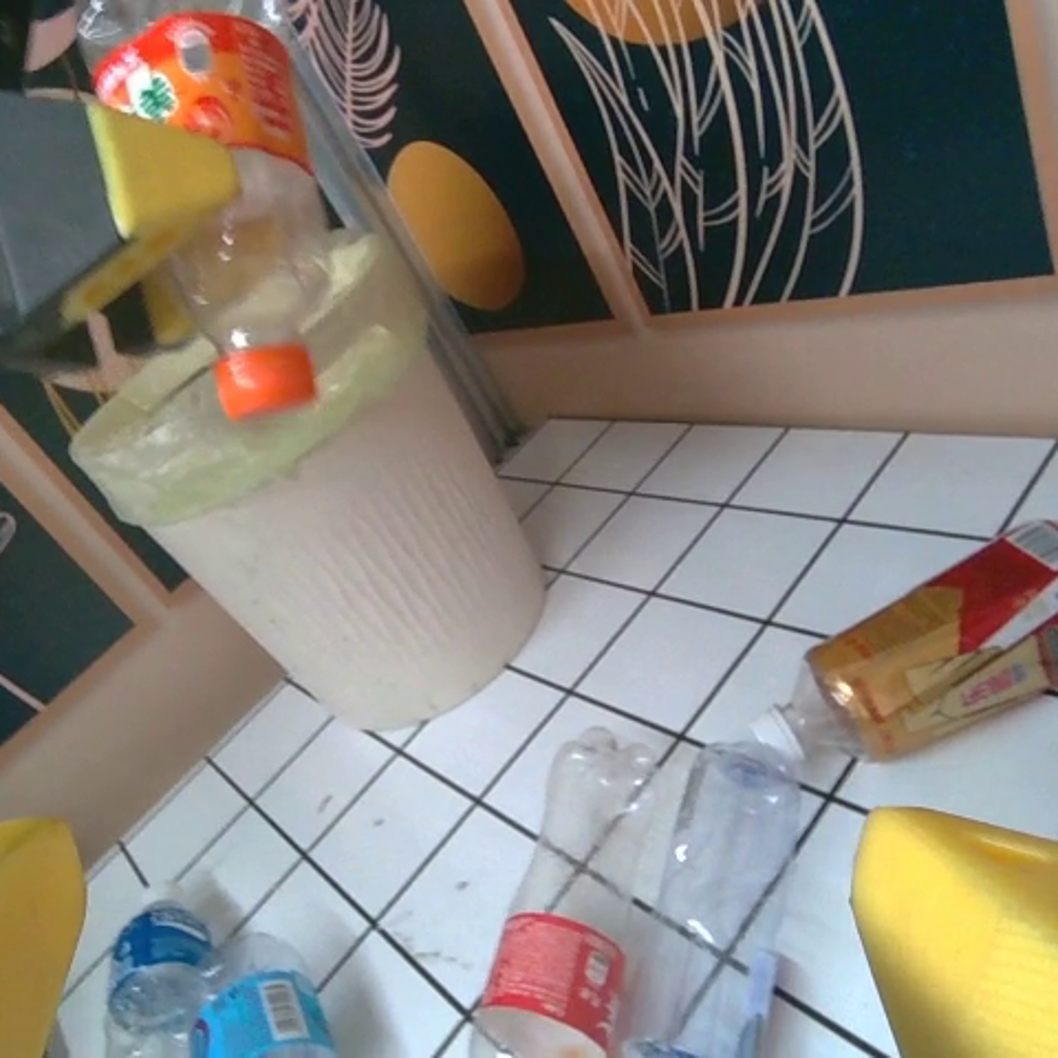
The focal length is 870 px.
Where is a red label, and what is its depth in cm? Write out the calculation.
Pixel: (558, 968)
Endpoints: (496, 953), (619, 994)
Span in pixels = √((619 - 496)² + (994 - 953)²) = 130 px
True span ≈ 5.9 cm
Distance from the camera = focal length · true span / span in pixels = 870 · 5.9 / 130 = 39.5 cm
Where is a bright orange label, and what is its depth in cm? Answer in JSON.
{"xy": [210, 76], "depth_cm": 24.8}
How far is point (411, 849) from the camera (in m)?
0.576
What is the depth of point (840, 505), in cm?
61.4
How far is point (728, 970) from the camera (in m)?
0.411
